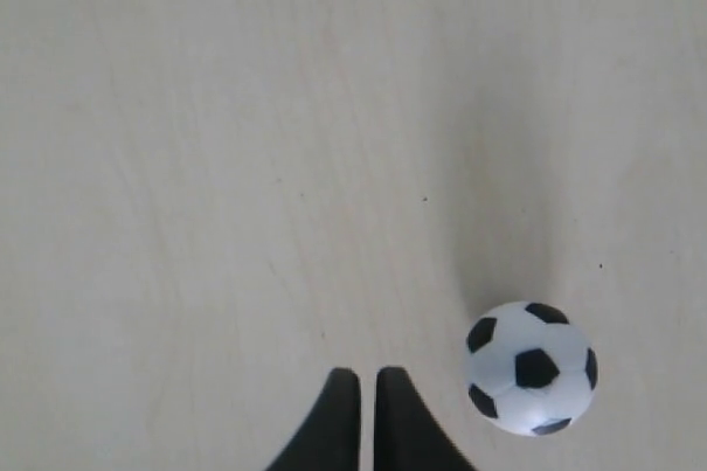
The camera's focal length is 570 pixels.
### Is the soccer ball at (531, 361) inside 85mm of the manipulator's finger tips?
yes

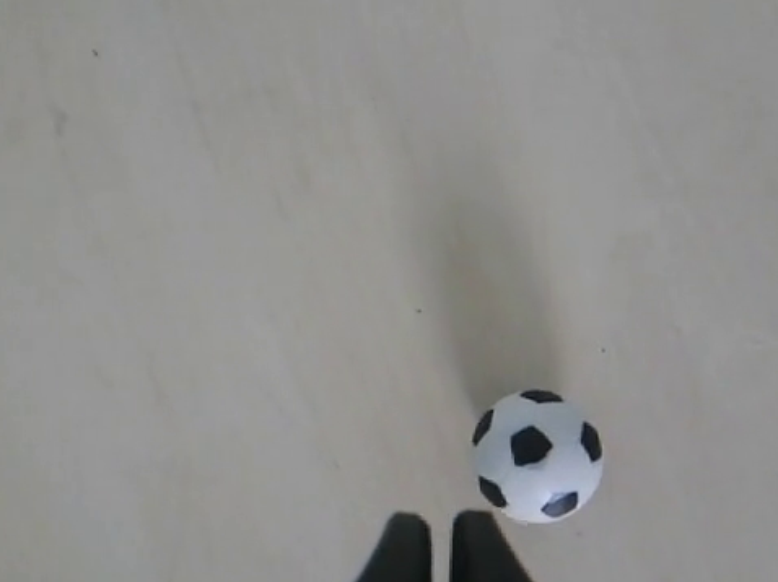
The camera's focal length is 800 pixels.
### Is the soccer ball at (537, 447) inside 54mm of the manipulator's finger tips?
no

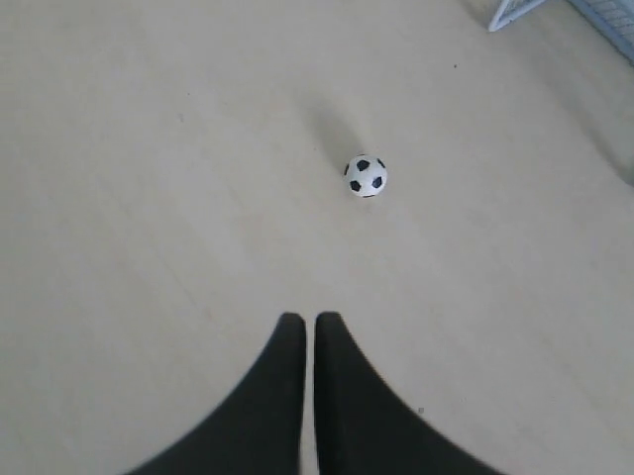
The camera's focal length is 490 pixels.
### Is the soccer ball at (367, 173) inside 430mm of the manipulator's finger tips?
yes

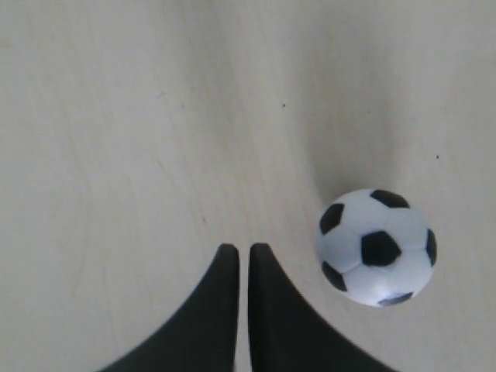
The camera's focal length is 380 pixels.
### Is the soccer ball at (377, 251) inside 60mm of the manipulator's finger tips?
yes

